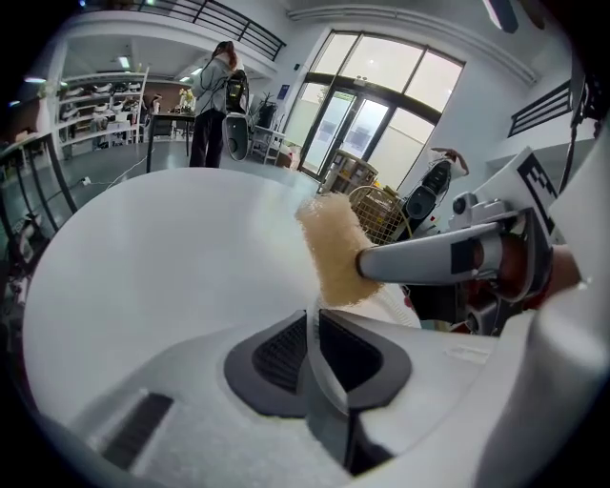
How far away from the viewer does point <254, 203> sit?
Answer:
Point <254, 203> sits about 0.8ft away.
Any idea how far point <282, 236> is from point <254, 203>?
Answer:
Around 0.3ft, point to point.
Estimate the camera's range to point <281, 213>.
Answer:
Somewhere near 0.8ft.
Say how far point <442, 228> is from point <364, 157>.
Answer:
About 7.4ft, straight-line.
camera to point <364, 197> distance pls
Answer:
Approximately 7.8ft.
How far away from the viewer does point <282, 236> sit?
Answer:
Estimated at 0.7ft.
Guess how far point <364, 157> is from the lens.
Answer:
9.6ft, roughly.
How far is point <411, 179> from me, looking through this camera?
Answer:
Maybe 8.2ft.
